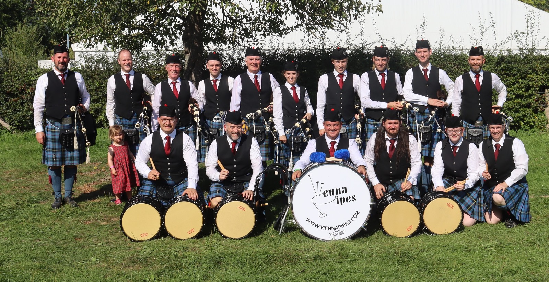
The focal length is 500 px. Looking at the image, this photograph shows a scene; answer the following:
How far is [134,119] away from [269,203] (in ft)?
5.72

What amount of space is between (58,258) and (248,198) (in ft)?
5.31

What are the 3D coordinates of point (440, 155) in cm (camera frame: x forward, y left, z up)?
(478, -158, -14)

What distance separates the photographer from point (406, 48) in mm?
9922

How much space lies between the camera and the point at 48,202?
18.5 feet

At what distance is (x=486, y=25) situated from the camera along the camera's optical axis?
1188 cm

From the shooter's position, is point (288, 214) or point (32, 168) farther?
point (32, 168)

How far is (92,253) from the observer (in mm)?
4039

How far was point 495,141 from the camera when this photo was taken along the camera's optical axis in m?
4.75

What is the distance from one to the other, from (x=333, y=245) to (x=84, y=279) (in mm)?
1879

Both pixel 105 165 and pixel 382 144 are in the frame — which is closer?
pixel 382 144

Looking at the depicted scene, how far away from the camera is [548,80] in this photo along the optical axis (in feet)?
29.8

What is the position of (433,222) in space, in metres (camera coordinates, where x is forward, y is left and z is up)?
(4.33, -1.37, -0.70)

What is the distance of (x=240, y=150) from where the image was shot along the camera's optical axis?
4773mm

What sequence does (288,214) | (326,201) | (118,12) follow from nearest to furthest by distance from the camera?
(326,201) < (288,214) < (118,12)

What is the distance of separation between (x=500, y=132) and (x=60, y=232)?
416cm

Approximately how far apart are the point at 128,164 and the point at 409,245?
119 inches

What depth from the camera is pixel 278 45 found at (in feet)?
33.4

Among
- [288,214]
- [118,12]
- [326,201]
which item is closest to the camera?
[326,201]

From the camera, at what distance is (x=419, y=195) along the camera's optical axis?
475 centimetres

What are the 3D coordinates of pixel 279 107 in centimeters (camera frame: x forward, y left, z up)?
(543, -6, 36)

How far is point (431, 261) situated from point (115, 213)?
126 inches

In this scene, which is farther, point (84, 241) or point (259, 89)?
point (259, 89)
